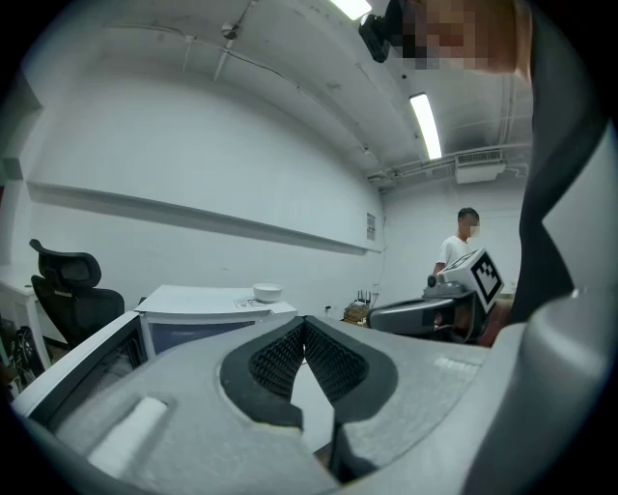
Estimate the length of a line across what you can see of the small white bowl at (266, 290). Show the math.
True size ≈ 8.9 cm
Edges: (253, 293), (281, 293)
Apparent size = 281 - 253 = 28 px
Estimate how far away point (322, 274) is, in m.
2.148
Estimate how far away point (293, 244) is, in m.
1.815
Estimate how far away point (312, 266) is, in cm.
202.5
